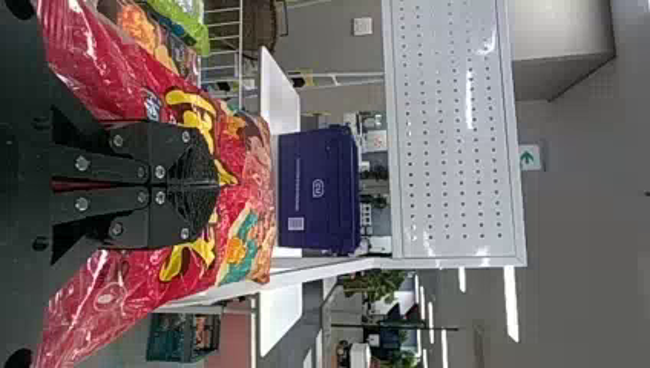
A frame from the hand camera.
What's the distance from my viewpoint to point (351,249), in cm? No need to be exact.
134 centimetres

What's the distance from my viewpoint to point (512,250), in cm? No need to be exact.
48 centimetres

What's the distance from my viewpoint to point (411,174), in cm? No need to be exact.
52 centimetres

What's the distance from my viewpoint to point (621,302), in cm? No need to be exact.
204 centimetres

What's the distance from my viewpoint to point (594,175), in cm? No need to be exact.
227 centimetres

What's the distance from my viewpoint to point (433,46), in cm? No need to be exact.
54 centimetres

